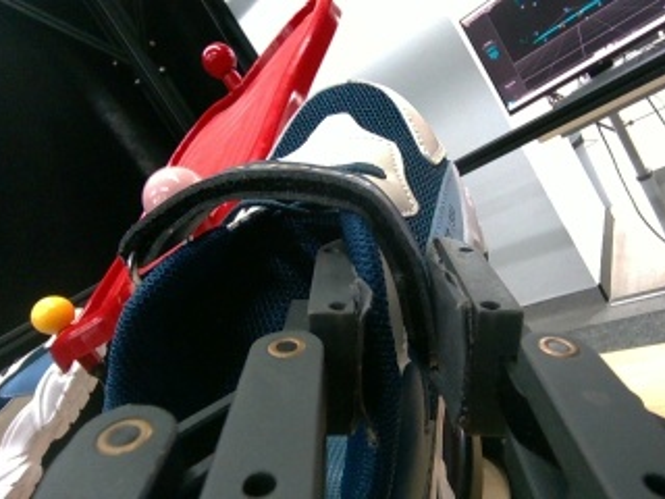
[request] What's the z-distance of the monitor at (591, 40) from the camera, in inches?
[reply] It's about 53.6 inches away.
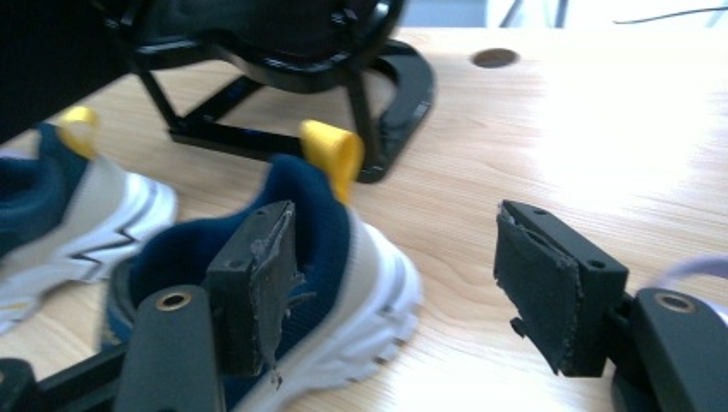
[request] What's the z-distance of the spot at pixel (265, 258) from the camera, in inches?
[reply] It's about 3.1 inches away.
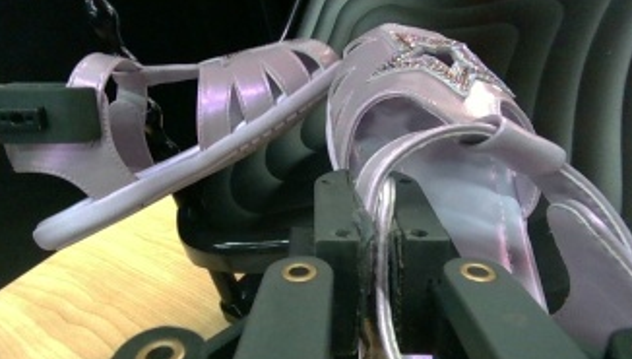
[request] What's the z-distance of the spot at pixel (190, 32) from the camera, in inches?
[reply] It's about 50.9 inches away.
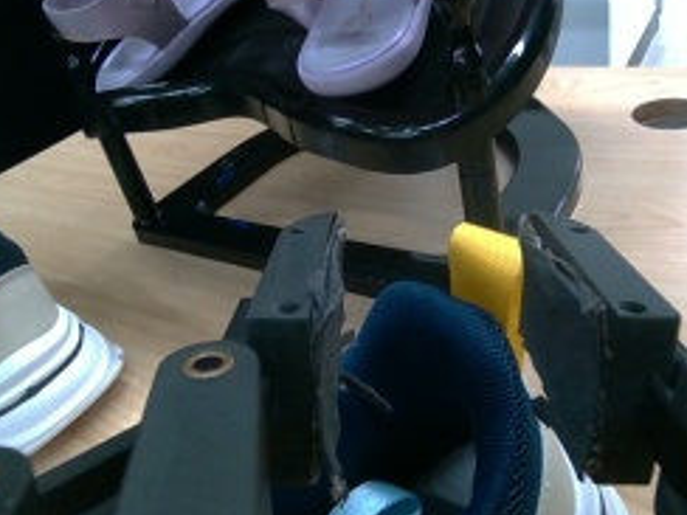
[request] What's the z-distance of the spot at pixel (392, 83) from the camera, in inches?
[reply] It's about 9.5 inches away.
